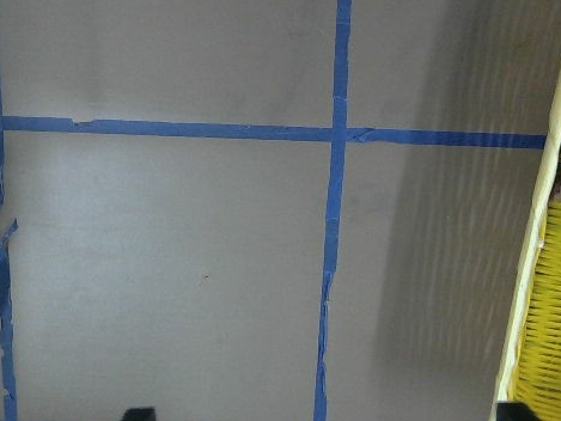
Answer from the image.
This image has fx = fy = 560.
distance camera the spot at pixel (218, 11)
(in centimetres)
38.4

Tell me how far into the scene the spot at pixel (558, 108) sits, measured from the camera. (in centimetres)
32.9

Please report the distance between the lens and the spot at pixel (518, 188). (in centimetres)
40.7

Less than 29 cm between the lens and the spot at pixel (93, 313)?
No.

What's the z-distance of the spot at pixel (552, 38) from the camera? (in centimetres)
38.9

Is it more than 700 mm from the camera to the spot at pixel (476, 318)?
No.

